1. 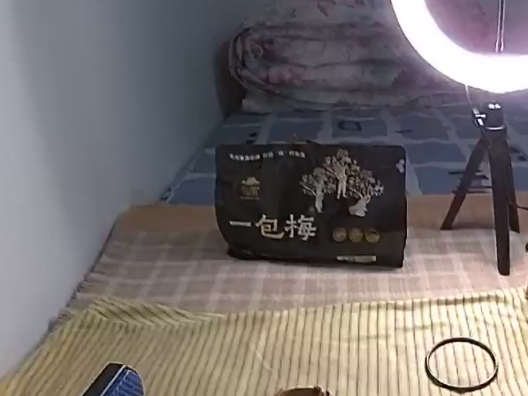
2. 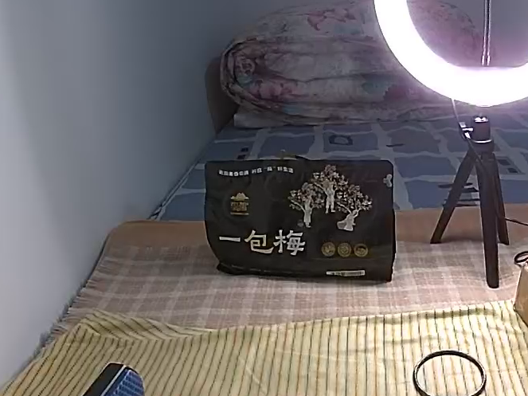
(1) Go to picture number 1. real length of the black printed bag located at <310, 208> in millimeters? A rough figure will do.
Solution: 238
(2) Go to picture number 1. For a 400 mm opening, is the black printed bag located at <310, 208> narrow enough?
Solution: yes
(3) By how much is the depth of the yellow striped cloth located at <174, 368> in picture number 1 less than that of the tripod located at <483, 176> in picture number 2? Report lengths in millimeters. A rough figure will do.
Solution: 132
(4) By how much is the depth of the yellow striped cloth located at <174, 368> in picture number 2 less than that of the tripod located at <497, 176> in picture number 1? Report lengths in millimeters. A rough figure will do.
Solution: 109
